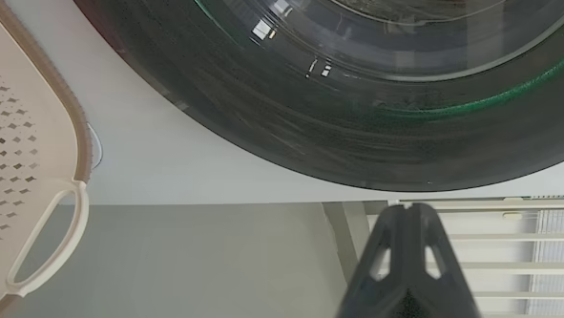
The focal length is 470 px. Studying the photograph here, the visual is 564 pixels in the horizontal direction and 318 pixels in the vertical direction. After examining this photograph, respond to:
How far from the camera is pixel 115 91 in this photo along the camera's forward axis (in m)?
0.459

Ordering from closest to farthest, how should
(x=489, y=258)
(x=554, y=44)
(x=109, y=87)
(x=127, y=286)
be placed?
(x=554, y=44) < (x=109, y=87) < (x=127, y=286) < (x=489, y=258)

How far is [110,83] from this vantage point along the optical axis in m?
0.457

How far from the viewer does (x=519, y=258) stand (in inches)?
67.17

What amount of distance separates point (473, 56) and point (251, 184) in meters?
0.240

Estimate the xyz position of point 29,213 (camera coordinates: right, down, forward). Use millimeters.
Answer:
(-230, 52, 501)

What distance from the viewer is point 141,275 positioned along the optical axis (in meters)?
0.829

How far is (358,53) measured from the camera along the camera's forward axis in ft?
1.312

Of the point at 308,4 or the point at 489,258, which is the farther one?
the point at 489,258

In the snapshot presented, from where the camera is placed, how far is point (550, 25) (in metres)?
0.319

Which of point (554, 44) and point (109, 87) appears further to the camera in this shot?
point (109, 87)

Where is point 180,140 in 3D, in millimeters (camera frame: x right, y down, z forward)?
(-89, -16, 468)

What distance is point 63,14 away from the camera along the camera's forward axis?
0.431 metres

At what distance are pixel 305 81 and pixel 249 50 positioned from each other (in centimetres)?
5.1

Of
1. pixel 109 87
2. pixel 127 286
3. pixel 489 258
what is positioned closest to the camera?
pixel 109 87

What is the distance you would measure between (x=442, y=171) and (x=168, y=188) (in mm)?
276

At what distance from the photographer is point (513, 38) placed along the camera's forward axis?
34.1 centimetres

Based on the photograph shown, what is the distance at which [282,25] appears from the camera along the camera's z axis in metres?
0.400

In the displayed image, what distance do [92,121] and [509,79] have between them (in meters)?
0.381

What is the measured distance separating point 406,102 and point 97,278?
54.0 centimetres

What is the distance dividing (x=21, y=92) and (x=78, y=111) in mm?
45

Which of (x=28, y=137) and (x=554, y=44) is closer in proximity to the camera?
(x=554, y=44)

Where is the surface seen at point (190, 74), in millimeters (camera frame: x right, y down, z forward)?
(-68, -65, 393)
